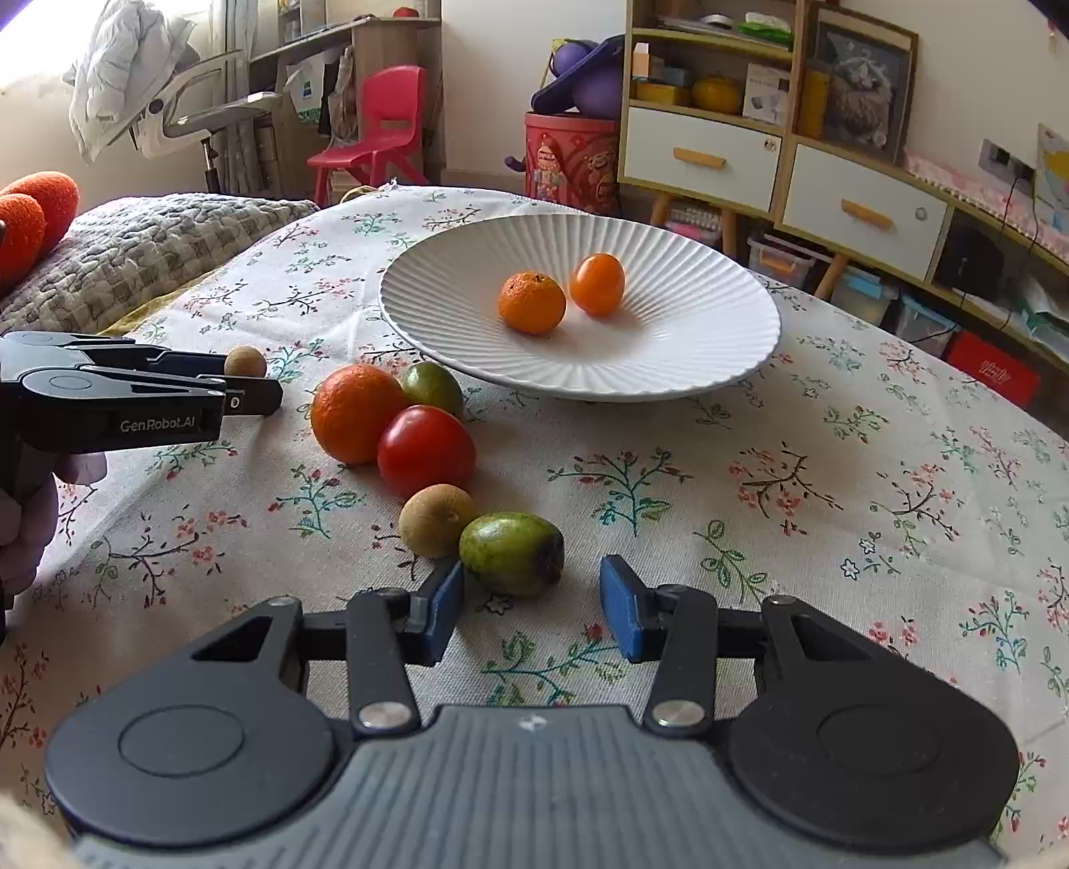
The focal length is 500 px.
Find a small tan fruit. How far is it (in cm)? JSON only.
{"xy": [435, 514], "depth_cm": 16.2}
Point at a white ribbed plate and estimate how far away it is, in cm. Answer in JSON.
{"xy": [695, 324], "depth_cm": 25.9}
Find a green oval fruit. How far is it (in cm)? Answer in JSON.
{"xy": [514, 553], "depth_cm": 14.0}
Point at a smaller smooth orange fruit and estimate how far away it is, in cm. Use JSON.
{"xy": [595, 285], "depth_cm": 27.4}
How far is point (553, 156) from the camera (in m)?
1.099
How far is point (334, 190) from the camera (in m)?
1.469
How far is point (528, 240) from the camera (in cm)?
31.4
